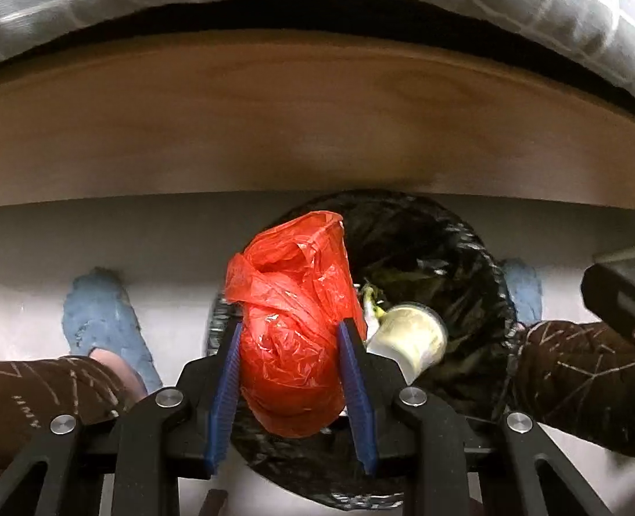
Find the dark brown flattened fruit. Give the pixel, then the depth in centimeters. no dark brown flattened fruit in view
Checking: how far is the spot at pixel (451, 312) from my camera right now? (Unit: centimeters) 36.7
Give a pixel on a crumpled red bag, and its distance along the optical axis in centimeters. (293, 348), 10.6 cm
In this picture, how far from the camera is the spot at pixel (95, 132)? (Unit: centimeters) 18.8
